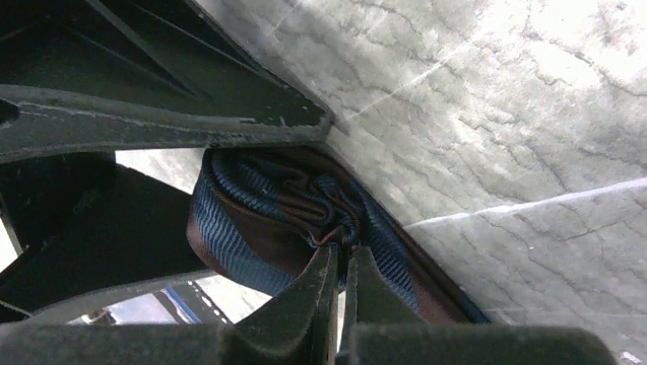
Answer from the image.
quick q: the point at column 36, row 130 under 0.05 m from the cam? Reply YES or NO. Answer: NO.
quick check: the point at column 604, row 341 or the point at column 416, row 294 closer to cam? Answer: The point at column 604, row 341, by the look of it.
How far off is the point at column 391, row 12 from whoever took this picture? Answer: Around 0.105 m.
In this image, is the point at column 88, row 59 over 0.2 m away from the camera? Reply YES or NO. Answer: NO.
